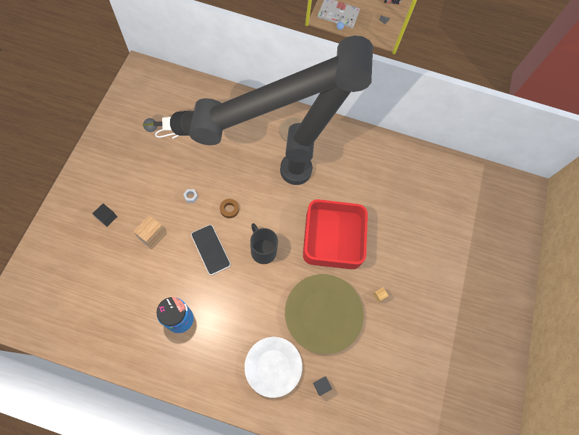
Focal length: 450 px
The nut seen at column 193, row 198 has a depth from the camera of 1.39 meters.
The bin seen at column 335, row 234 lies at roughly 1.40 meters from the camera.
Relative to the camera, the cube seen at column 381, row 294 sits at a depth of 1.31 meters.
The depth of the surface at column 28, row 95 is 2.29 meters.
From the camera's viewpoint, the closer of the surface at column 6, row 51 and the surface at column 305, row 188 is the surface at column 305, row 188.
